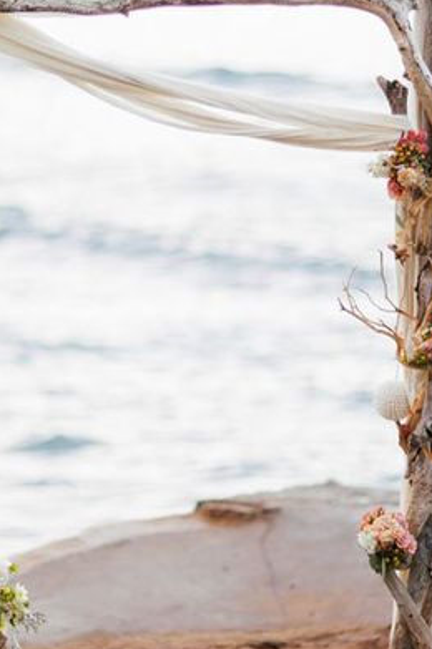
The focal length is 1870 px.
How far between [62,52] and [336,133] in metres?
1.04

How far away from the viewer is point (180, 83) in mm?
6706

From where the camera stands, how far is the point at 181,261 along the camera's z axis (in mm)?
22038

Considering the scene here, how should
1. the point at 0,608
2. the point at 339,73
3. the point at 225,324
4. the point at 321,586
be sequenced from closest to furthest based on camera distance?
1. the point at 0,608
2. the point at 321,586
3. the point at 225,324
4. the point at 339,73

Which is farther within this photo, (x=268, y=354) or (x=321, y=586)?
(x=268, y=354)

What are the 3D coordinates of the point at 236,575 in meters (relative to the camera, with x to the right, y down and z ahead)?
(0.12, 1.45, 10.85)

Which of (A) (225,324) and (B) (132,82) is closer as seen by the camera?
(B) (132,82)

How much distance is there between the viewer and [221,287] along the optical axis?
21357 millimetres

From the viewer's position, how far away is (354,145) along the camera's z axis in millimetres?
6839

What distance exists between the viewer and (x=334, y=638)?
996cm

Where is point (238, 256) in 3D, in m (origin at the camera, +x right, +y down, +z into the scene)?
(0.26, -0.80, 22.00)

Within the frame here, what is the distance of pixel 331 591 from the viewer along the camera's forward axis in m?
10.6

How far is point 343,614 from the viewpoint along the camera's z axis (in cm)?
1038

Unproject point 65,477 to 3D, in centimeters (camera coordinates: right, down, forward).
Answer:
(-127, 129, 1574)

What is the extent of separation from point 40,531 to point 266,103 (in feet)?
26.1

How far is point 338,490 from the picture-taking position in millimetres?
11663

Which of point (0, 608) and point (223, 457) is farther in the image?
point (223, 457)

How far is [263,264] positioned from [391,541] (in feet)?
50.3

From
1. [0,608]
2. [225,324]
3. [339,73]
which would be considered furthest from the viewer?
[339,73]

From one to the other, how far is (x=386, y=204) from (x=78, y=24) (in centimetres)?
725

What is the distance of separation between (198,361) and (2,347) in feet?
6.70

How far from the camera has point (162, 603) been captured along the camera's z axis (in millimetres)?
10569

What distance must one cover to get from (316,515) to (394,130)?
4.89 m
